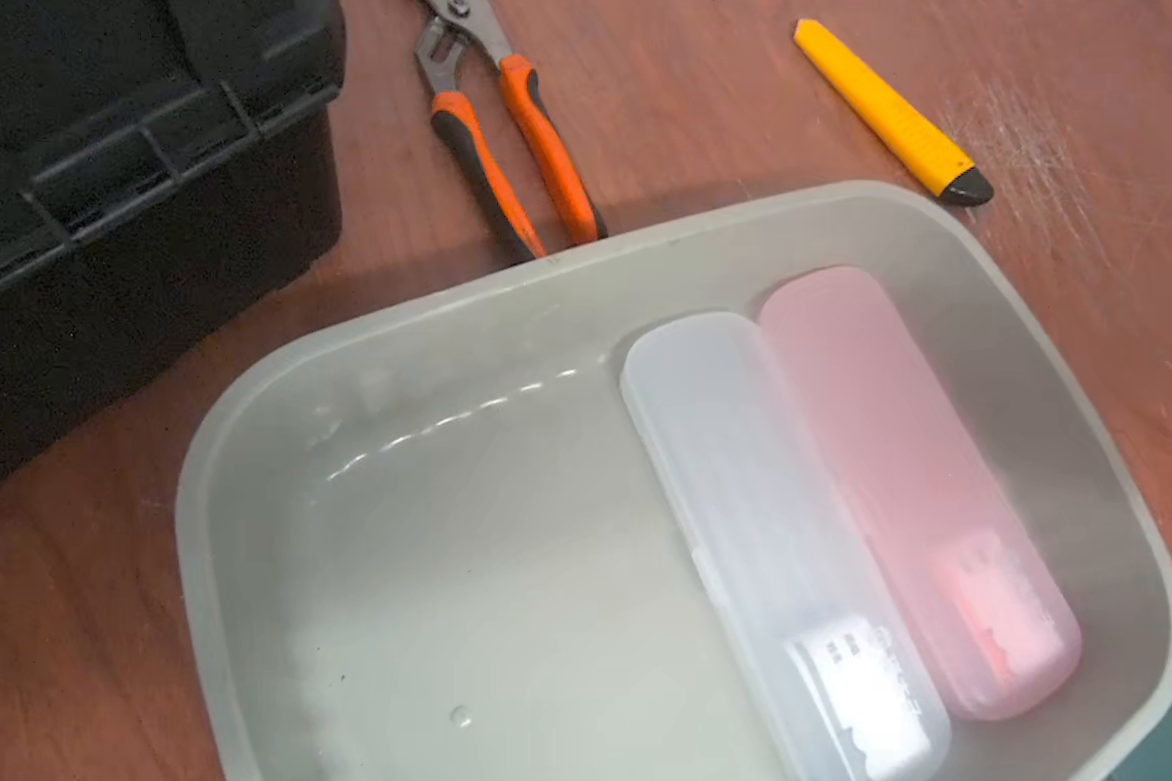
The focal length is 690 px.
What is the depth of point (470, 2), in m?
0.368
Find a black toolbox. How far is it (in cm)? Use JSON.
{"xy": [27, 41], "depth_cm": 16.1}
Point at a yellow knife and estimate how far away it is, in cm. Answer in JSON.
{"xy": [912, 136], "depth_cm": 42.1}
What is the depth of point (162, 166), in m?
0.195
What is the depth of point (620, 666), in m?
0.282
